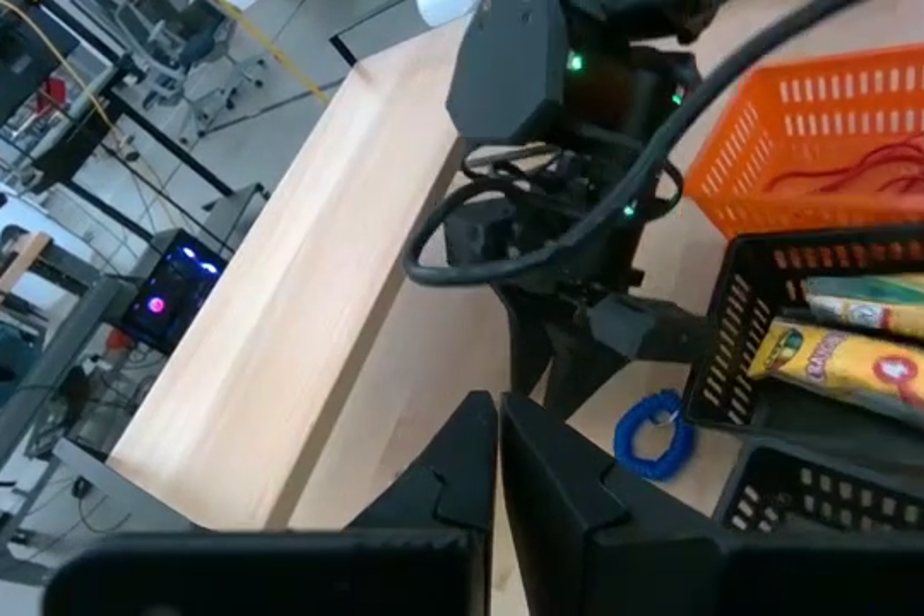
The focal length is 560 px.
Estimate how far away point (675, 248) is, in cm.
38.1
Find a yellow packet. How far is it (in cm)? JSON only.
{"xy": [912, 384], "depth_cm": 23.5}
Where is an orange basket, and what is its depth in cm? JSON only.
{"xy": [818, 110], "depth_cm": 34.3}
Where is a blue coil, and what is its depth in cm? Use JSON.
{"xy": [659, 404], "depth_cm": 32.2}
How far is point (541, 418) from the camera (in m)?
0.091
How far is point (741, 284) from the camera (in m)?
0.291
